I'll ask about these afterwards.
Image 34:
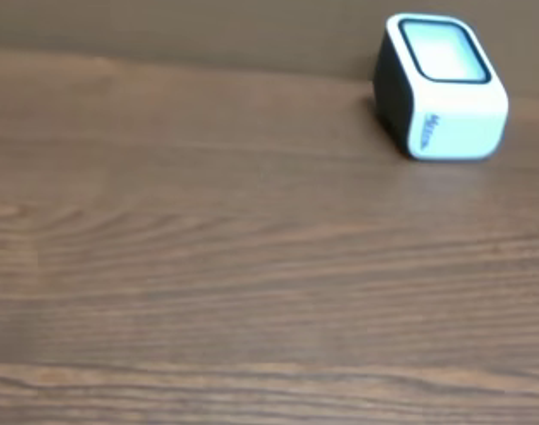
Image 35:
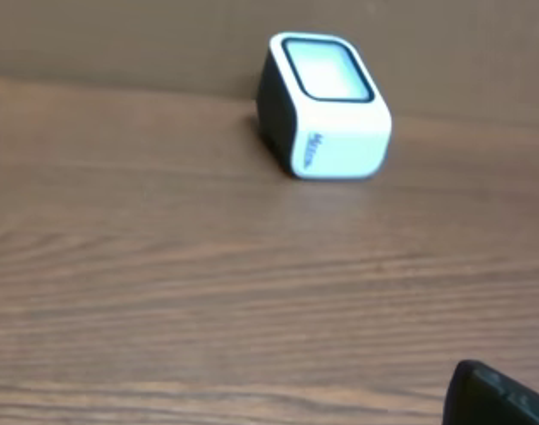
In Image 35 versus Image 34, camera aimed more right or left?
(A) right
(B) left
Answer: A
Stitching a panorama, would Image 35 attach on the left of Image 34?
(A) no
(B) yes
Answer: A
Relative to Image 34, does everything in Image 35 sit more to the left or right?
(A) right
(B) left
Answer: B
